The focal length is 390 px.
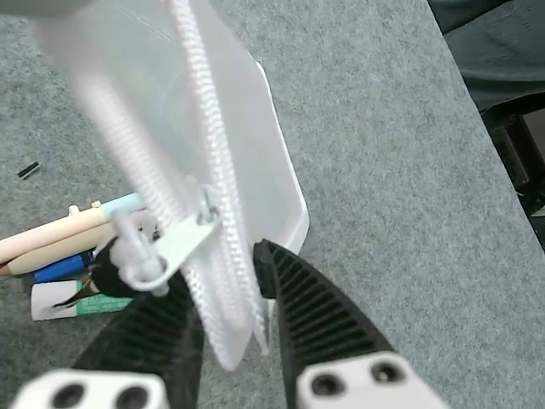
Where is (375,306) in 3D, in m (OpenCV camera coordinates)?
(0.087, 0.087, 0.315)

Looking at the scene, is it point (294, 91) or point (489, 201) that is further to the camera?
point (489, 201)

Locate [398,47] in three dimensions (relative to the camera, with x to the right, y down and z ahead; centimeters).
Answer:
(12.5, -14.6, 37.1)

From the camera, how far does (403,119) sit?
36.1 centimetres

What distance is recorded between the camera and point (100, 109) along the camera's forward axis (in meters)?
0.085

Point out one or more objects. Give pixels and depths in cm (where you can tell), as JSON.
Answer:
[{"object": "green-labelled tube", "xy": [49, 295], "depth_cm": 20.8}, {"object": "cream pen", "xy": [50, 232], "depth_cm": 21.7}, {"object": "blue pen", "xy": [59, 266], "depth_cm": 21.7}, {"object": "pouch", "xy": [230, 146]}]

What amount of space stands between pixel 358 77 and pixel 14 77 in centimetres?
26.1

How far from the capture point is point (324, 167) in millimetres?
314

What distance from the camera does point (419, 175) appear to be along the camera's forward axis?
1.180ft

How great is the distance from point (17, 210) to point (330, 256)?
21.3 cm

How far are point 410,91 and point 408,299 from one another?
7.60 inches

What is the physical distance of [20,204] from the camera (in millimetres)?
221

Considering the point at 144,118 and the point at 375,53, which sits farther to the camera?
the point at 375,53

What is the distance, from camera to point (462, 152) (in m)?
0.390

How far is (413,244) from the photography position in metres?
0.344

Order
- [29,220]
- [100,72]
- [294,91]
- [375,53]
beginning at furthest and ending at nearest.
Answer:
[375,53]
[294,91]
[29,220]
[100,72]

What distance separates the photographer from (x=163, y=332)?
0.088 meters
